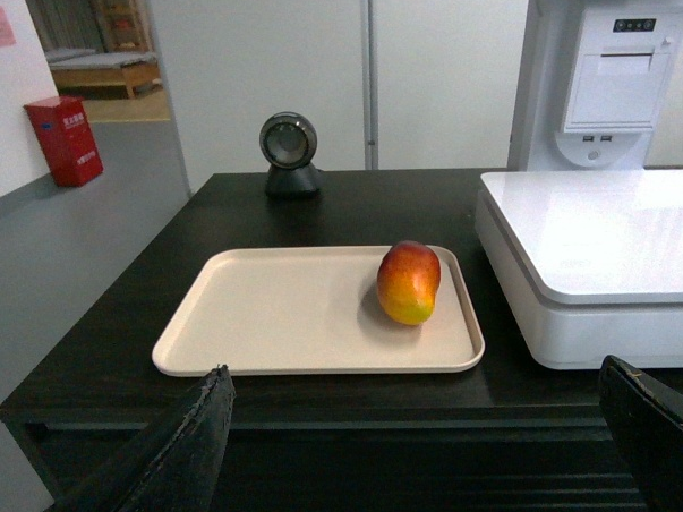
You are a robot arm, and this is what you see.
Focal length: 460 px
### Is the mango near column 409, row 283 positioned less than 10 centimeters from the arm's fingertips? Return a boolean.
false

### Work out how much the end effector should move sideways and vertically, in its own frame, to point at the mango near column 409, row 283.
right: 2.7 centimeters, down: 15.9 centimeters

